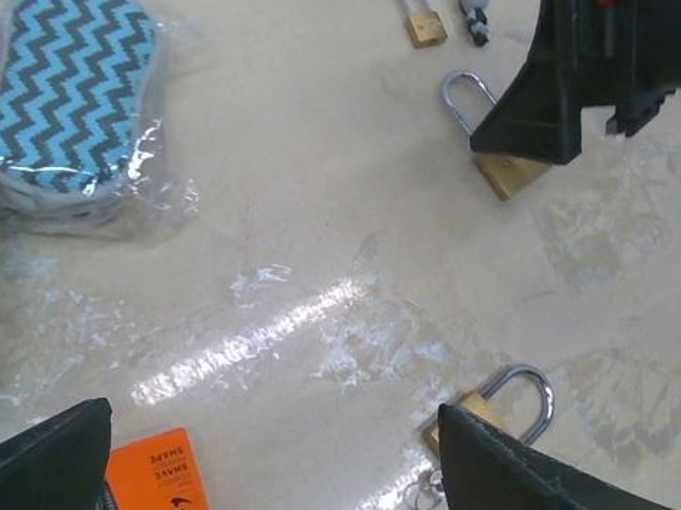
fingertips to the brass padlock at pixel (529, 370) along approach axis (inches) = 7.0
gripper lateral delta to the brass padlock at pixel (529, 370) (inches; positive means right) = +7.2
